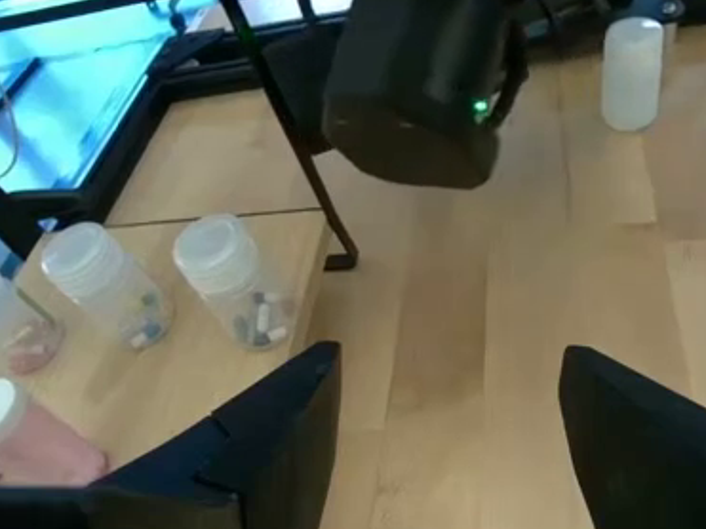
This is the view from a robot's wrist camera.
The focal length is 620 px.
Operator: Suppose we store range-from-camera for the pink bottle at 0,425 and the white bottle at 634,39. Which gets the minimum of the two ranges, the white bottle at 634,39 or the pink bottle at 0,425?
Robot: the pink bottle
Operator: Scanning this image left to right, as in English, would you reach the white bottle at 634,39 before or after the centre?
Robot: after
Operator: Suppose an object were set at the exact midpoint of the pink bottle at 0,425 and the white bottle at 634,39. Would it show up right of the pink bottle at 0,425 in the image?
Robot: yes
Operator: From the camera's view, which side of the gripper, left or right, is the same side the pink bottle at 0,425 is on?
Robot: left
Operator: If the lens is focused on the white bottle at 634,39, should I tell the photographer to turn the focus nearer or farther to sharpen the pink bottle at 0,425?
Robot: nearer
